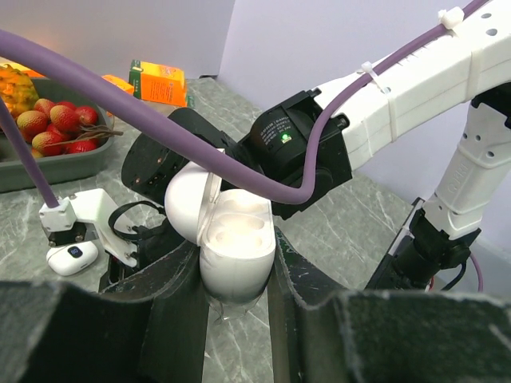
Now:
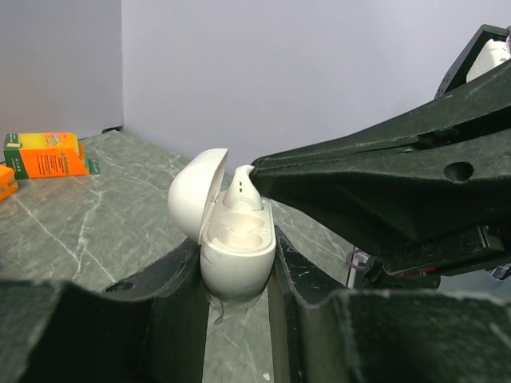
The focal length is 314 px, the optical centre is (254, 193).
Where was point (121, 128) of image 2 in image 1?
[216, 77]
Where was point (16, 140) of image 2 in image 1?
[139, 66]
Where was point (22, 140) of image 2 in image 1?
[144, 66]
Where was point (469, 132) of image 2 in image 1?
moved
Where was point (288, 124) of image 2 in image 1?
hidden
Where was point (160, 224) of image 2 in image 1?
hidden
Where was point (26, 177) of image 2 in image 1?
[140, 98]
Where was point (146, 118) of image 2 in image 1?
[240, 72]
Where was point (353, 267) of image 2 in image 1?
[399, 238]
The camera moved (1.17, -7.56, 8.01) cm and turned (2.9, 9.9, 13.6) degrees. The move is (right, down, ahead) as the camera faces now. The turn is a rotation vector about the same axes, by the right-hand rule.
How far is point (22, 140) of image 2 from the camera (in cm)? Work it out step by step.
Match in image 1: (144, 66)
Lens distortion: small
Corrected for the turn = (144, 66) rotated by (-2.9, -9.9, -13.6) degrees = (54, 112)
Parallax in x = 54 − 22 = 32 px
Pixels from centre = 54 − 254 = -200 px
Depth = (focal length × move right − pixels from centre × move ahead) ÷ parallax = (314 × 1.17 − (-200) × 8.01) ÷ 32 = (367.38 − (-1602)) ÷ 32 = 1969.38 ÷ 32 = 61.5 cm
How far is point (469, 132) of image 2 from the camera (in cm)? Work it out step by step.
Match in image 1: it moved, so can't triangulate
Depth by eye ≈ 11.3 cm
